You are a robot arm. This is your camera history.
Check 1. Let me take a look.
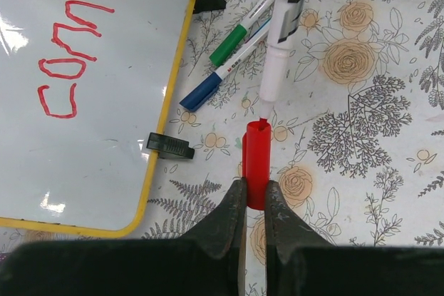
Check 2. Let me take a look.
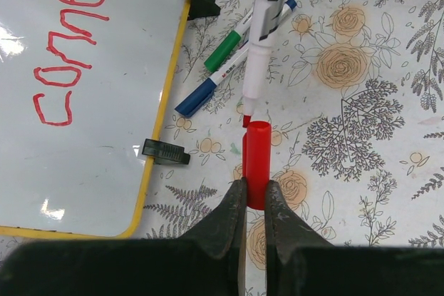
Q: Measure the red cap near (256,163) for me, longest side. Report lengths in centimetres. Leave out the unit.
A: 4.0
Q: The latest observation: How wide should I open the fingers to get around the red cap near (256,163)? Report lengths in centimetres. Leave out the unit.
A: 1.1
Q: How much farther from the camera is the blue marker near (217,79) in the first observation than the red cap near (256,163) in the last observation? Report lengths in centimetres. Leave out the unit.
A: 13.0
